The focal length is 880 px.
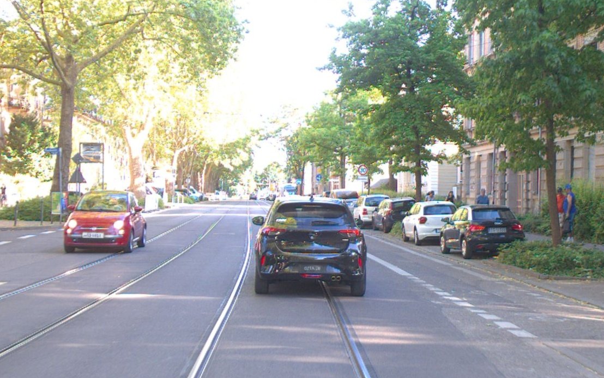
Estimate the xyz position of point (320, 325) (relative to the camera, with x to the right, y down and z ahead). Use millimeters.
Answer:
(219, 1498, 10151)

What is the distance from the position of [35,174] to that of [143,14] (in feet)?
120

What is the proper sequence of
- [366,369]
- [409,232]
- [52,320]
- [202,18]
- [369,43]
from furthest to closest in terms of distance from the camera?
[202,18] → [369,43] → [409,232] → [52,320] → [366,369]

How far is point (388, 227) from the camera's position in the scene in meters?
39.2

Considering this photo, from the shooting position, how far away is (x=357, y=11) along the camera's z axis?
33.7 meters

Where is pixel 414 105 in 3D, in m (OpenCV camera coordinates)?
(4.29, -3.05, 33.52)

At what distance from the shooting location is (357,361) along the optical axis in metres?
8.06

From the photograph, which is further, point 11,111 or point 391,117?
point 11,111

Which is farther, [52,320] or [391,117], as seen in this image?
[391,117]

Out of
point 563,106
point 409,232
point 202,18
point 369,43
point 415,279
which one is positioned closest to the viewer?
point 415,279

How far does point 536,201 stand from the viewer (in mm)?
38381

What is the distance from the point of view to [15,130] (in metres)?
76.0

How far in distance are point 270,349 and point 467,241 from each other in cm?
1583

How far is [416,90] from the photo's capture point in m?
34.0

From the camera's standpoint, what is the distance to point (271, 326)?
1009cm

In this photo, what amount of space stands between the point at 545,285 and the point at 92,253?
10916 mm

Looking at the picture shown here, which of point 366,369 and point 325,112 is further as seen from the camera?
point 325,112

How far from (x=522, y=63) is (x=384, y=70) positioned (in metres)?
18.0

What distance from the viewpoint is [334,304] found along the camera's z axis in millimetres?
12393

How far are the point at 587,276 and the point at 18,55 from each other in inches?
1416

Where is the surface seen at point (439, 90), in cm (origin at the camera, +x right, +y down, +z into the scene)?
(525, -359, 3340)

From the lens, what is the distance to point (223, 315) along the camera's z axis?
442 inches

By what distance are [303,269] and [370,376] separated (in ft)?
16.6
